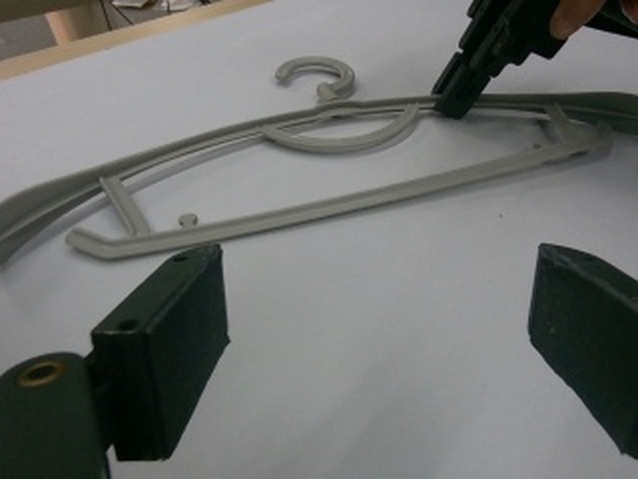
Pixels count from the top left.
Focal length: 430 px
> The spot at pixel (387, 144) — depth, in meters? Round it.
roughly 0.30 meters
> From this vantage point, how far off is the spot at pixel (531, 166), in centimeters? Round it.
roughly 28 centimeters
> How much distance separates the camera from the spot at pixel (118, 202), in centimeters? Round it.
roughly 25 centimeters
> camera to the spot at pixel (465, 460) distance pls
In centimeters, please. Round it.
roughly 15 centimeters
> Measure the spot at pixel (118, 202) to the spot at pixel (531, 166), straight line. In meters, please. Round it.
roughly 0.26 meters
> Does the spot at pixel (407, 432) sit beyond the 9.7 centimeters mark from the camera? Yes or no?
yes
